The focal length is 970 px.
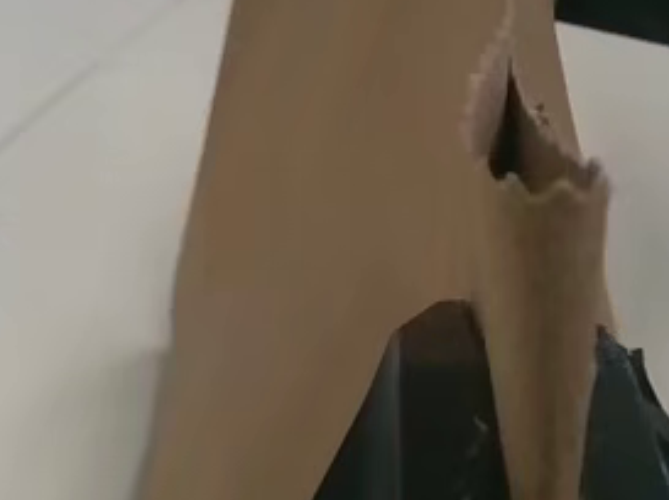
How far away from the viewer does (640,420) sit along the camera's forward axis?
0.068m

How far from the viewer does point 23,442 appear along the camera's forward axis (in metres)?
0.232

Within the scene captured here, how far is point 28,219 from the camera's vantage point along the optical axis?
1.025 ft

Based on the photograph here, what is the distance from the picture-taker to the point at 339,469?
68 millimetres

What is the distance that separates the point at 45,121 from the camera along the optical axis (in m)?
0.373

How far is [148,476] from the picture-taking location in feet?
0.739

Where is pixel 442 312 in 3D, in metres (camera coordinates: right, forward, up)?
(0.009, 0.078, -0.005)

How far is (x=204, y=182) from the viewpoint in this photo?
0.218m

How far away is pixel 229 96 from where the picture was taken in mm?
208

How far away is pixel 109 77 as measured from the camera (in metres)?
0.417

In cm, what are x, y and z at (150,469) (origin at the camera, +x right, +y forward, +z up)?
(-4.2, 22.7, -5.1)
